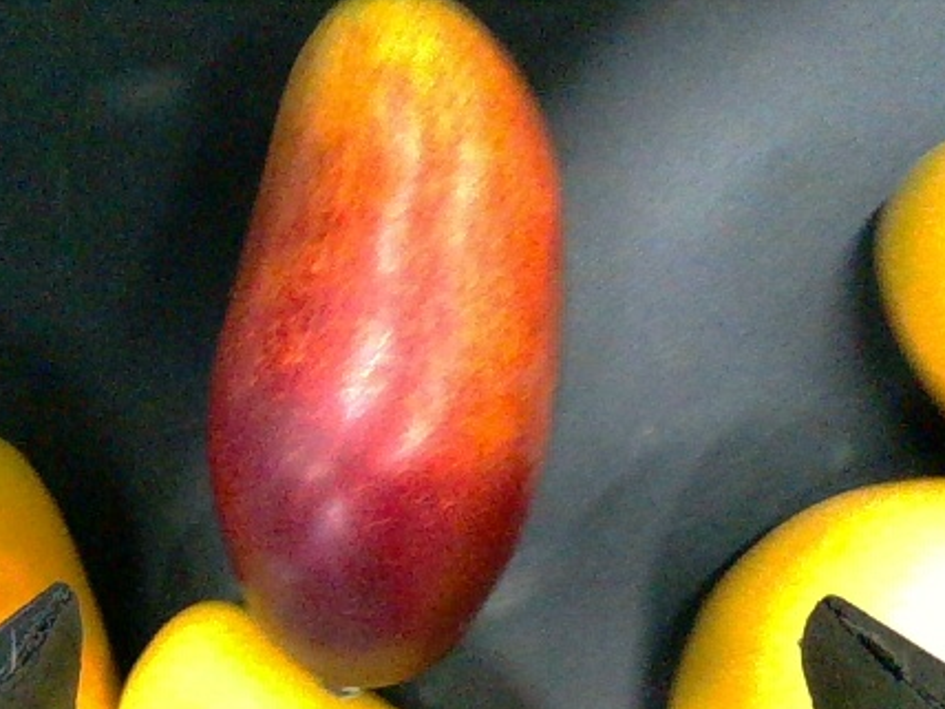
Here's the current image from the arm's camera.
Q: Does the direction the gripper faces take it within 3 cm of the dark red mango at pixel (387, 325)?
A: Yes
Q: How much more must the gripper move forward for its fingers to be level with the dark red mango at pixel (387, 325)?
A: Approximately 4 cm
